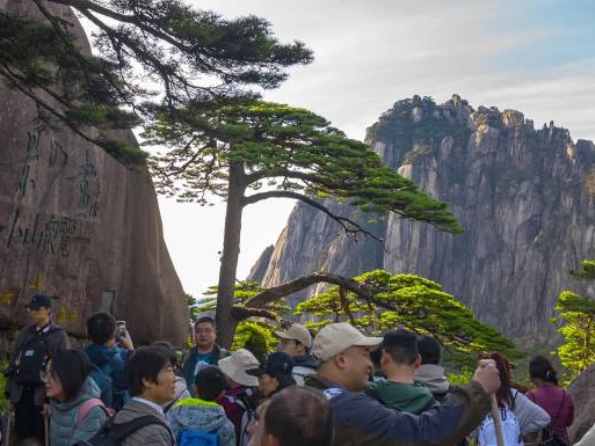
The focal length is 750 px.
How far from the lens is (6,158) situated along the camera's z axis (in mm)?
9414

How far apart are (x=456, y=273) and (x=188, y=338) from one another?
62917mm

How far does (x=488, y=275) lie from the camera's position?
71.7 metres

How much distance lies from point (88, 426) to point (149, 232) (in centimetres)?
938

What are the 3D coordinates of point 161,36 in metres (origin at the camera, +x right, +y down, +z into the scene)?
(-1.12, -1.54, 6.15)

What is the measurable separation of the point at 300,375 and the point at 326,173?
32.8ft

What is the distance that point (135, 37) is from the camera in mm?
6305

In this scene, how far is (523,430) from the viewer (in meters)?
4.19

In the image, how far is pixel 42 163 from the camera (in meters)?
10.0

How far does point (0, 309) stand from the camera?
9305 millimetres

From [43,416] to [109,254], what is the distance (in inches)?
258

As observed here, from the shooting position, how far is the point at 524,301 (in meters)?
68.0

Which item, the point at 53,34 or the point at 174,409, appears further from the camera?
the point at 53,34

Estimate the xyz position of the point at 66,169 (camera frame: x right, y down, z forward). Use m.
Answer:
(-3.24, -0.75, 10.50)

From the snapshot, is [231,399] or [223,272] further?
[223,272]

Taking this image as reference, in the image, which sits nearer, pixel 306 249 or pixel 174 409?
pixel 174 409

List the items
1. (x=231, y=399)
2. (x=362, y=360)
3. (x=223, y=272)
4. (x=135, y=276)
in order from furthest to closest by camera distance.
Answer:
(x=223, y=272) > (x=135, y=276) > (x=231, y=399) > (x=362, y=360)

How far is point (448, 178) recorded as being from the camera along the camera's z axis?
77511 millimetres

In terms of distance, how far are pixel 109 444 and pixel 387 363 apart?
1.03 metres

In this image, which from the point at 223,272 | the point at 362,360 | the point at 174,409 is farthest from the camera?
the point at 223,272

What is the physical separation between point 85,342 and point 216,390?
756 cm

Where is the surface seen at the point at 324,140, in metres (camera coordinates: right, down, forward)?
(0.48, -1.48, 13.43)

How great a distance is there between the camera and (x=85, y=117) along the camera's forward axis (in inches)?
241
